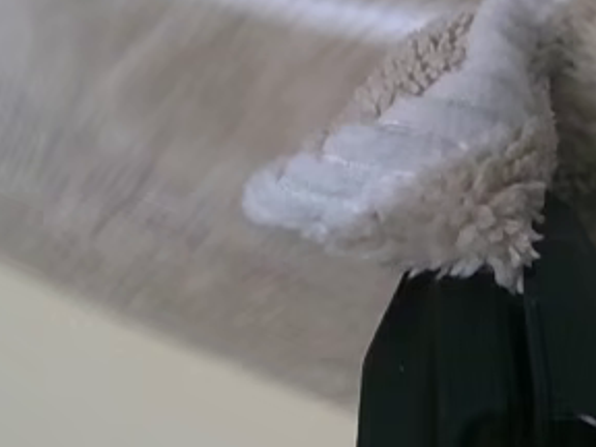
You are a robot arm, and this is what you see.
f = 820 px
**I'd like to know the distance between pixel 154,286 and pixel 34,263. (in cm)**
4.8

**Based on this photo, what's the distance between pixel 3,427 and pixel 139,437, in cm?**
4.9

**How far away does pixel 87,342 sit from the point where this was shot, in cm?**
25.6

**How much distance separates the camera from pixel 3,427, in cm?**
26.8

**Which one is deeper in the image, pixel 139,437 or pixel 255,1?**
pixel 139,437

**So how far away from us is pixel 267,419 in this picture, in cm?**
22.8

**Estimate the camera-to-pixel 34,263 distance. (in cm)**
25.3

